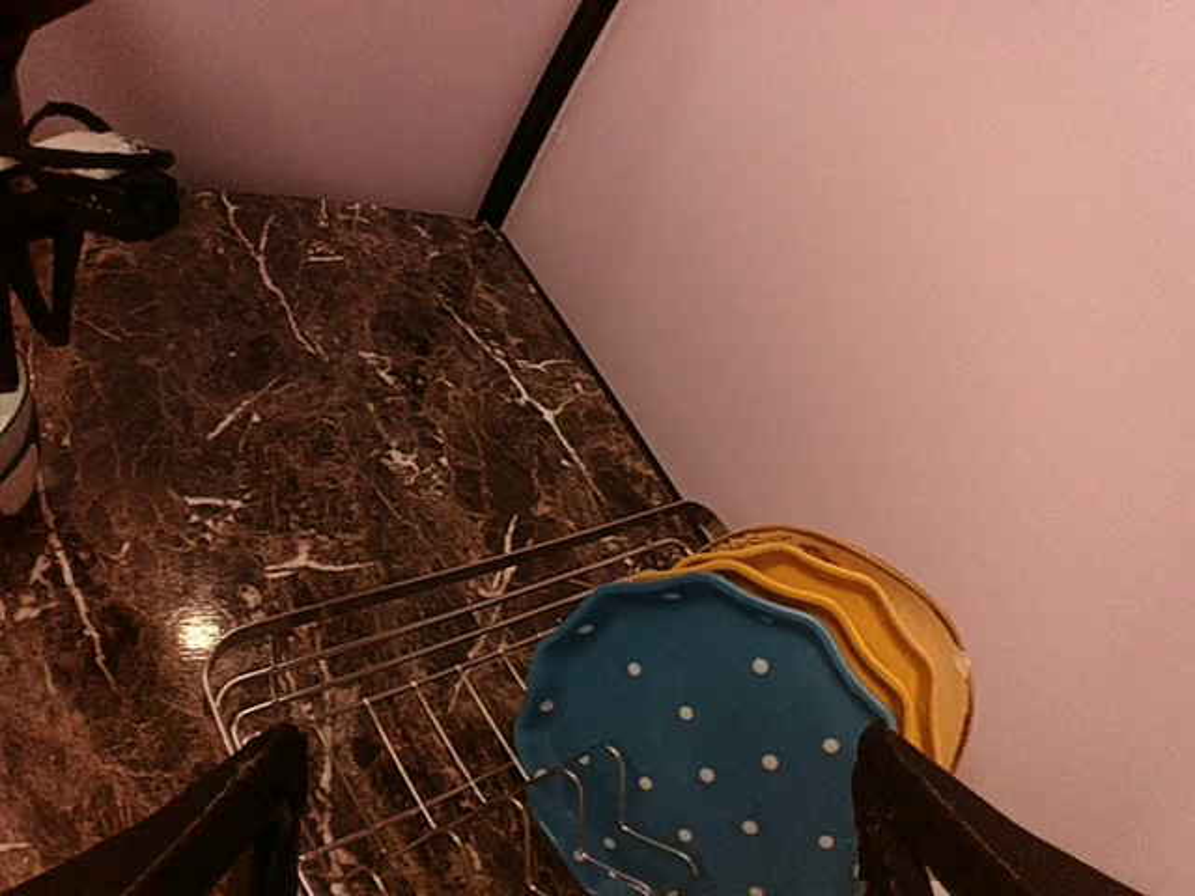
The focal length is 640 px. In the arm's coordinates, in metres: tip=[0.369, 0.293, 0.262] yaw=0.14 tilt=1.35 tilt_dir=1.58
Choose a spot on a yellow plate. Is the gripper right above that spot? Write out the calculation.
Yellow plate: pixel (893, 624)
Going straight down, the gripper lands: below the picture
Error right in the picture ≈ 0.192 m
Error up in the picture ≈ 0.113 m
Picture right, in the arm's axes = (cos(yaw), sin(yaw)) = (cos(0.14), sin(0.14)) = (0.990, 0.140)
Picture up, in the arm's axes = (-sin(yaw), cos(yaw)) = (-0.140, 0.990)
Move = error right · picture right + error up · picture up = 0.192 · (0.990, 0.140) + 0.113 · (-0.140, 0.990) = (0.174, 0.139) m
New position = tip + move = (0.369, 0.293) + (0.174, 0.139) = (0.543, 0.432) m
Distance to move = √(0.174² + 0.139²) = 0.223 m
Lined up (within 0.02 m)? 0.223 ≥ 0.02, so no
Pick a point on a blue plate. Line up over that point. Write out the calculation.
Blue plate: pixel (729, 719)
Going straight down, the gripper lands: below the picture
Error right in the picture ≈ 0.135 m
Error up in the picture ≈ 0.086 m
Picture right, in the arm's axes = (cos(yaw), sin(yaw)) = (cos(0.14), sin(0.14)) = (0.990, 0.140)
Picture up, in the arm's axes = (-sin(yaw), cos(yaw)) = (-0.140, 0.990)
Move = error right · picture right + error up · picture up = 0.135 · (0.990, 0.140) + 0.086 · (-0.140, 0.990) = (0.122, 0.104) m
New position = tip + move = (0.369, 0.293) + (0.122, 0.104) = (0.491, 0.397) m
Distance to move = √(0.122² + 0.104²) = 0.160 m
Lined up before moving (within 0.02 m)? 0.160 ≥ 0.02, so no
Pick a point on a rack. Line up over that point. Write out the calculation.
Rack: pixel (374, 644)
Going straight down, the gripper lands: below the picture
Error right in the picture ≈ -0.001 m
Error up in the picture ≈ 0.157 m
Picture right, in the arm's axes = (cos(yaw), sin(yaw)) = (cos(0.14), sin(0.14)) = (0.990, 0.140)
Picture up, in the arm's axes = (-sin(yaw), cos(yaw)) = (-0.140, 0.990)
Move = error right · picture right + error up · picture up = -0.001 · (0.990, 0.140) + 0.157 · (-0.140, 0.990) = (-0.023, 0.155) m
New position = tip + move = (0.369, 0.293) + (-0.023, 0.155) = (0.346, 0.448) m
Distance to move = √((-0.023)² + 0.155²) = 0.157 m
Lined up before moving (within 0.02 m)? 0.157 ≥ 0.02, so no
